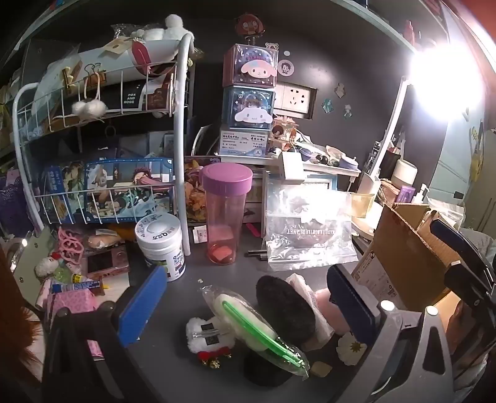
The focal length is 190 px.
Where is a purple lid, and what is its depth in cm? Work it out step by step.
Location: (227, 181)
Opposite edges: (199, 179), (251, 179)
Apparent size = 251 - 199 = 52 px
Real size ~ 7.1 cm
Distance = focal length * real size / apparent size = 190 * 7.1 / 52 = 25.9 cm
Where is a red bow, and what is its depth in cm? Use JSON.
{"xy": [207, 338], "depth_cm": 19.2}
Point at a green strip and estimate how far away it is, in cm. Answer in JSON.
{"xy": [255, 331], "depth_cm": 17.5}
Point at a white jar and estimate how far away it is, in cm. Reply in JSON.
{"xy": [161, 244], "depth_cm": 23.4}
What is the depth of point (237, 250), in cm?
33.4
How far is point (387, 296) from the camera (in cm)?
20.0
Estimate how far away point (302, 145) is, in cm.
44.2
